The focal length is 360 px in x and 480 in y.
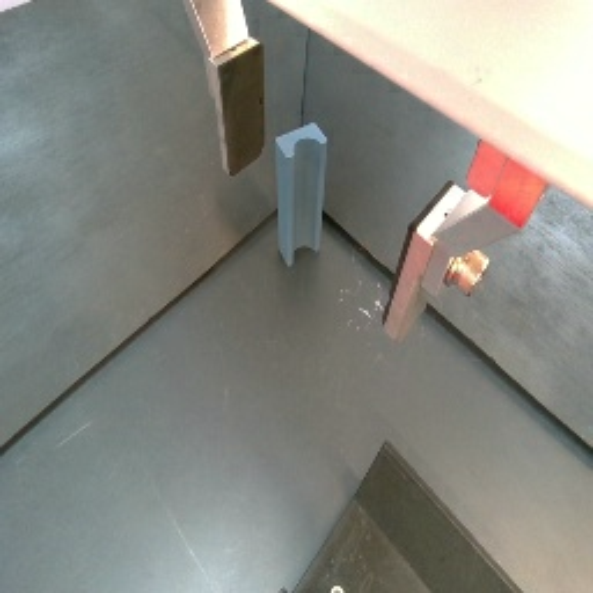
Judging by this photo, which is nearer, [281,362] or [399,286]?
[399,286]

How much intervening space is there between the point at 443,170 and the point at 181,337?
26.6 cm

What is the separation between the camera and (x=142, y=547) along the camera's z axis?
0.254m

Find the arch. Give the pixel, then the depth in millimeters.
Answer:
(302, 193), 345 millimeters

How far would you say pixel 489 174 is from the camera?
0.087 meters

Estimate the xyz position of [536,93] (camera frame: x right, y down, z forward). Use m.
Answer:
(0.044, -0.028, 0.064)

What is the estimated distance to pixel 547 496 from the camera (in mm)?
269

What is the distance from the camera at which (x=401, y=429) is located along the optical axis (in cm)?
29.3

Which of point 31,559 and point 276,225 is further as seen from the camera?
point 276,225

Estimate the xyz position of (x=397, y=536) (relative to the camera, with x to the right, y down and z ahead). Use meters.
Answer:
(0.073, 0.122, 0.246)

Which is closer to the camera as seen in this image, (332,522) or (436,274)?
(436,274)

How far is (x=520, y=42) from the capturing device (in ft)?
0.218

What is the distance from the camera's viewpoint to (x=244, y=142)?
5.03 inches

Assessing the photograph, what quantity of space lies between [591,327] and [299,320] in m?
0.232

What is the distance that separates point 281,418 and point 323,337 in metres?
0.069

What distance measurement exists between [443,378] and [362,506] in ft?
0.375

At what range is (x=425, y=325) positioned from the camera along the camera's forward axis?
1.108 ft

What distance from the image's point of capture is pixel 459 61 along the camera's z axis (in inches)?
2.79
